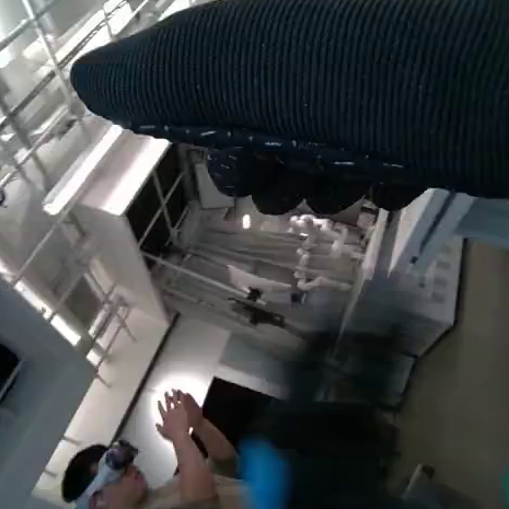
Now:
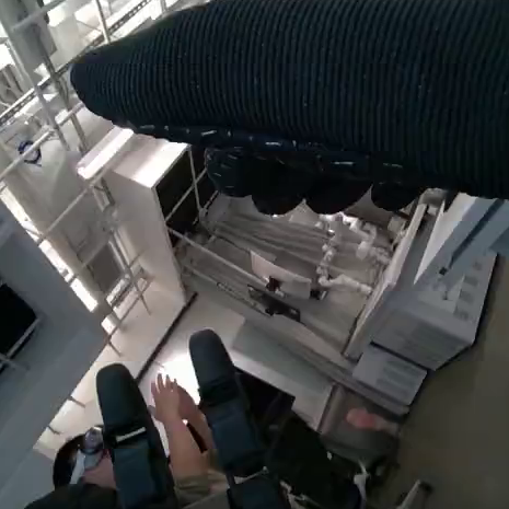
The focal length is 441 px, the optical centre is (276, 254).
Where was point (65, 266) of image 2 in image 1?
[42, 304]
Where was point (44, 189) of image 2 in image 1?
[12, 231]
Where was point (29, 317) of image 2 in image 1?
[11, 362]
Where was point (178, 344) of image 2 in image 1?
[167, 367]
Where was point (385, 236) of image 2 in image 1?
[356, 233]
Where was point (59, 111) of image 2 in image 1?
[19, 150]
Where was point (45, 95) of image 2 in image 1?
[3, 136]
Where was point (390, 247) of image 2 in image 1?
[362, 243]
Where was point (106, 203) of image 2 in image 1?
[77, 235]
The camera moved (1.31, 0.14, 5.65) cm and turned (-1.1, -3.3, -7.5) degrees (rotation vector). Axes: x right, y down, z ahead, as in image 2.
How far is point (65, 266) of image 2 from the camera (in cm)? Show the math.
Match in image 1: (42, 304)
Lens distortion: small
With the camera's turn undone = (42, 304) rotated by (1.1, 3.3, 7.5) degrees = (70, 266)
Disparity in x = 70 - 65 = 5 px, too small to triangulate
Depth ≈ 348.6 cm
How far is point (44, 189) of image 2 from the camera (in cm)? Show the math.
Match in image 1: (12, 231)
Lens distortion: small
With the camera's turn undone = (12, 231) rotated by (1.1, 3.3, 7.5) degrees = (50, 192)
Disparity in x = 50 - 44 = 6 px, too small to triangulate
Depth ≈ 292.3 cm
